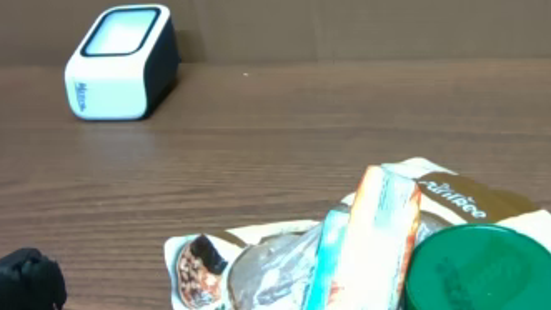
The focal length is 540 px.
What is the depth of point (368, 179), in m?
0.241
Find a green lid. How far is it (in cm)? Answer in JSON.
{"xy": [486, 297], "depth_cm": 21.0}
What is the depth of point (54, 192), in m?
0.456
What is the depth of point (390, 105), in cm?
53.6
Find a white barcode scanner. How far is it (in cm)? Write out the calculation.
Pixel: (120, 69)
Opposite edges: (69, 62), (178, 62)
Size in the image = 178 - 69 = 109 px
Actual size ≈ 11.4 cm
Depth = focal length · actual size / size in the image = 540 · 11.4 / 109 = 56.5 cm
